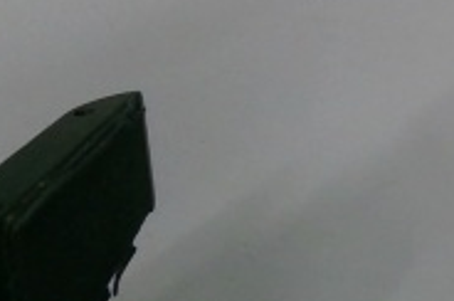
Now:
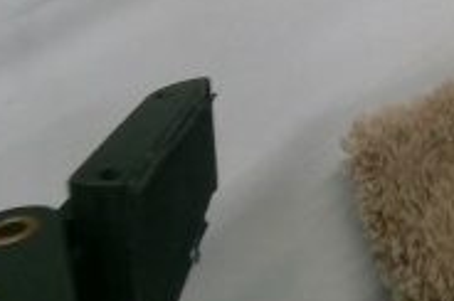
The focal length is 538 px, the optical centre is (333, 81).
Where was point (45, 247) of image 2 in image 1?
on the gripper
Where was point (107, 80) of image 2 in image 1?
out of view
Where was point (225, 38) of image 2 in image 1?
out of view
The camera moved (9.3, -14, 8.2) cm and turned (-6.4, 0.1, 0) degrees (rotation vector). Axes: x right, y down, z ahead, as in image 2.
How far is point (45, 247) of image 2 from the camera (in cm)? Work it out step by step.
Match in image 1: it moves with the camera, so can't triangulate
Estimated depth ≈ 5.8 cm
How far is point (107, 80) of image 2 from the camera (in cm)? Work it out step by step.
Match in image 1: out of view, so can't triangulate
Estimated depth ≈ 14.2 cm
